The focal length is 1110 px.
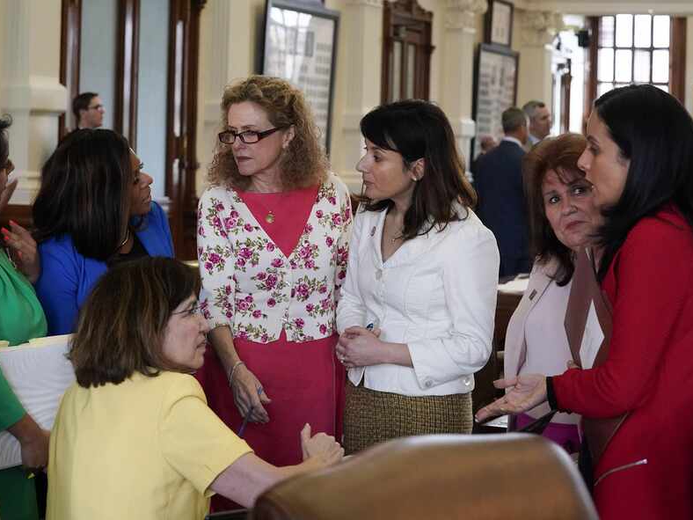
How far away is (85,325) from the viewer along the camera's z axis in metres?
2.13

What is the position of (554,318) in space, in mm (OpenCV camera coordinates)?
(487, 138, 2604)

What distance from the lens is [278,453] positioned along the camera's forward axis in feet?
9.73

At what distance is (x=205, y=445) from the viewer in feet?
6.51

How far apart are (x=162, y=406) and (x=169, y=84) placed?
530 centimetres

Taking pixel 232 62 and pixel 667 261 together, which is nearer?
pixel 667 261

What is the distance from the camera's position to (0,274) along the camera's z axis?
265cm

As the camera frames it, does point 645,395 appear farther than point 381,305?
No

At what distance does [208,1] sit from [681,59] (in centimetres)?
1057

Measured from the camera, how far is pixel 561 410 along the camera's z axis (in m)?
2.06

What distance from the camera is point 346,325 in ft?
9.05

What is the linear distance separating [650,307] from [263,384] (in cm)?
130

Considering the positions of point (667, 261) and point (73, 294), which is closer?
point (667, 261)

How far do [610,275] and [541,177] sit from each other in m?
0.63

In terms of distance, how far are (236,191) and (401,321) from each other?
0.65 metres

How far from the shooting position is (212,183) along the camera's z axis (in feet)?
9.99

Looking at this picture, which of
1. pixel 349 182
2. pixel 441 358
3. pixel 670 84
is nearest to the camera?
pixel 441 358

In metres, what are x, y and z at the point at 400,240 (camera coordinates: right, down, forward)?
(0.13, -0.05, 2.66)

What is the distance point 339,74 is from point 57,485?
281 inches

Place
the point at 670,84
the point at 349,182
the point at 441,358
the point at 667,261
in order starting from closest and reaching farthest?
the point at 667,261
the point at 441,358
the point at 349,182
the point at 670,84

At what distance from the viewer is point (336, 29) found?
8.71 m

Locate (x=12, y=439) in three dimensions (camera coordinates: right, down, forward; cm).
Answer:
(-76, 41, 252)

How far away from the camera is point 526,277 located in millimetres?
5040
